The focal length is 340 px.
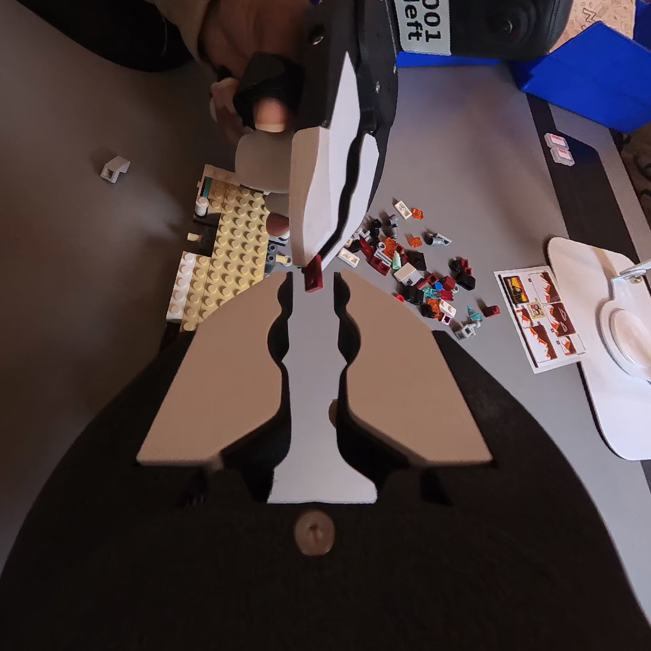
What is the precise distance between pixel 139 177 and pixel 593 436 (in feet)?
1.37

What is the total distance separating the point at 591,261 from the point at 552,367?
168 mm

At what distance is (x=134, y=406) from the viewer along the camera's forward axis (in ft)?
0.24

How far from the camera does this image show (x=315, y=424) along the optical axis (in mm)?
214

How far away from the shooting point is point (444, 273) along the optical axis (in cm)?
29.7

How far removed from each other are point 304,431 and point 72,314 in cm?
14.4

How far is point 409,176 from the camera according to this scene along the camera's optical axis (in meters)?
0.32

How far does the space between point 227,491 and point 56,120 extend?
0.849ft

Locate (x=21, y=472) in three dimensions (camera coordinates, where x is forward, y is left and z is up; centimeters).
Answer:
(15.2, 13.6, -6.5)

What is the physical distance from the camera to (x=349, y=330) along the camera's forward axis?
0.323 feet

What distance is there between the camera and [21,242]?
0.568 ft

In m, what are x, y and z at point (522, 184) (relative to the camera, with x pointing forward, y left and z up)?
(0.391, -0.231, 0.167)

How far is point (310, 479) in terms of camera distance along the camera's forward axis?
20.4cm

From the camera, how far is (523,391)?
0.29 m

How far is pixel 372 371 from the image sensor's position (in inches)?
3.29

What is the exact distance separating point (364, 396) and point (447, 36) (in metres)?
0.20

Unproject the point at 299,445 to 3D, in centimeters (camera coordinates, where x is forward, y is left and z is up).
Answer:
(20.7, 1.6, -7.0)

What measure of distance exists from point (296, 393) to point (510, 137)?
0.43 m
